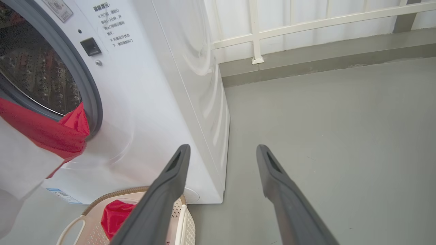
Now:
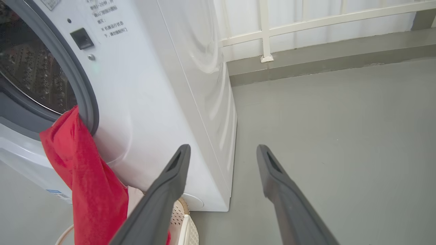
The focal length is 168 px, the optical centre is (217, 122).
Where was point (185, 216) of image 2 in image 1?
[182, 207]
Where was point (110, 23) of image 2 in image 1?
[118, 35]
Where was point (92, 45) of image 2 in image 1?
[99, 52]
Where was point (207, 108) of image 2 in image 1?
[202, 107]
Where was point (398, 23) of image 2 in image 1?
[381, 26]
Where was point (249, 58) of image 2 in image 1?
[241, 60]
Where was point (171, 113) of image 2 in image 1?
[170, 112]
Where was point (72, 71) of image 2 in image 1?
[80, 75]
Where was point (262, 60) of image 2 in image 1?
[253, 61]
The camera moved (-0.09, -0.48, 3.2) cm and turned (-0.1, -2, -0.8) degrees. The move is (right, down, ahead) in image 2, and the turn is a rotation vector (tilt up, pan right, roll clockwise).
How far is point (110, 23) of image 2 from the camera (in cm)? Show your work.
Same point in image 1: (118, 35)
Lens distortion: small
Corrected for the turn = (118, 35) rotated by (0.1, 2, 0.8) degrees = (127, 35)
Disparity in x = 127 - 110 = 17 px
Pixels from centre = 127 - 217 = -90 px
Depth = (focal length · move right - pixels from centre · move ahead) / disparity = (168 · (-0.09) - (-90) · 3.2) / 17 = (-15.12 - (-288)) / 17 = 272.88 / 17 = 16.1 cm
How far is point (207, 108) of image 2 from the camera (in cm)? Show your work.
Same point in image 1: (202, 107)
Lens distortion: small
Corrected for the turn = (202, 107) rotated by (0.1, 2, 0.8) degrees = (208, 107)
Disparity in x = 208 - 207 = 1 px, too small to triangulate
Depth by eye ≈ 31.8 cm
